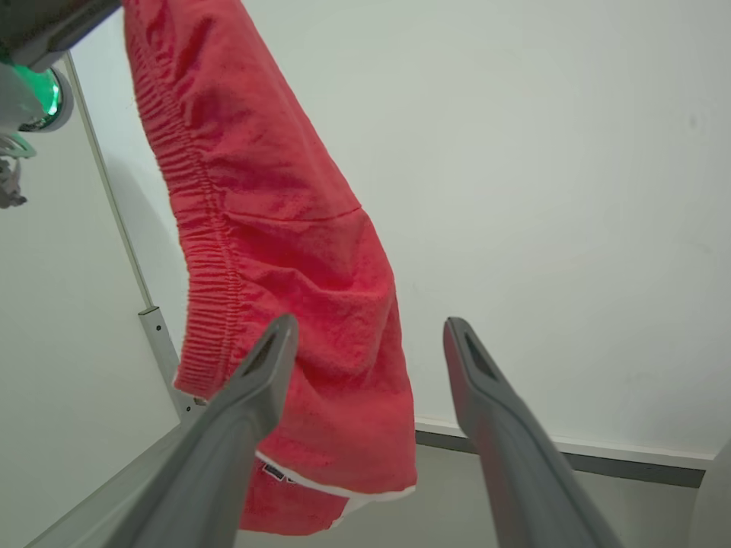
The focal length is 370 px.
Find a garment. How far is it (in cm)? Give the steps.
Location: (282, 250)
Edge pixels: (189, 271), (378, 241)
Apparent size = sqrt((378 - 189)^2 + (271 - 241)^2) = 191 px
Actual size: about 8.4 cm
Depth = focal length * actual size / apparent size = 370 * 8.4 / 191 = 16.3 cm
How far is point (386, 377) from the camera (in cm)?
19.7
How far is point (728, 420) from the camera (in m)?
0.56
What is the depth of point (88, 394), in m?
0.71
